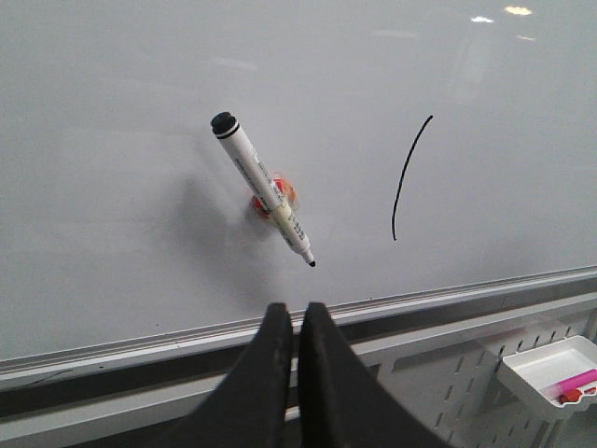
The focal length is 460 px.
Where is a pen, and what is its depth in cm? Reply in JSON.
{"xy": [227, 128], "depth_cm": 25.1}
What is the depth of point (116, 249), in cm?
27.2
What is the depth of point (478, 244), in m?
0.461
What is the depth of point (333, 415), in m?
0.069
